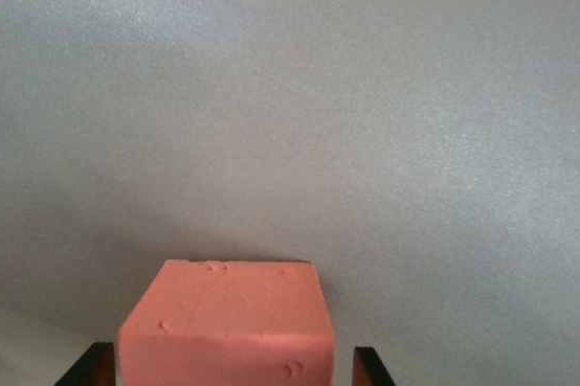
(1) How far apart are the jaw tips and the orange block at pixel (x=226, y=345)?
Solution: 2.2 in from the fingertips.
